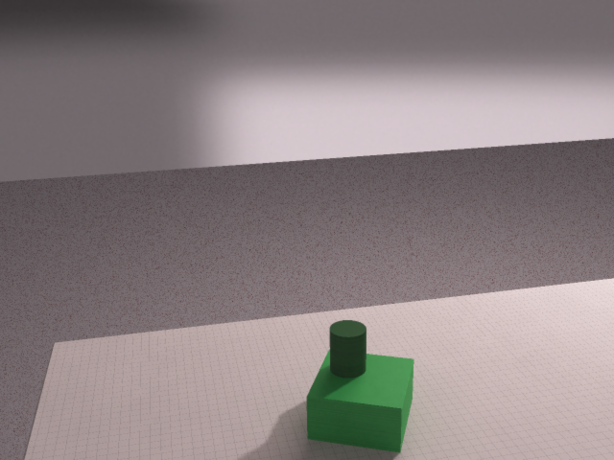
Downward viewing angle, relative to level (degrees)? 19°
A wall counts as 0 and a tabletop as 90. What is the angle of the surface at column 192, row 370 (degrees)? 90°
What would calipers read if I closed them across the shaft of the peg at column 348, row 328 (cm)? 3.0 cm
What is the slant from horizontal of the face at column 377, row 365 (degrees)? 0°
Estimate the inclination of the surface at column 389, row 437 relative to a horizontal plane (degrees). 90°
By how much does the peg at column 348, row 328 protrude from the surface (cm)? 3.7 cm
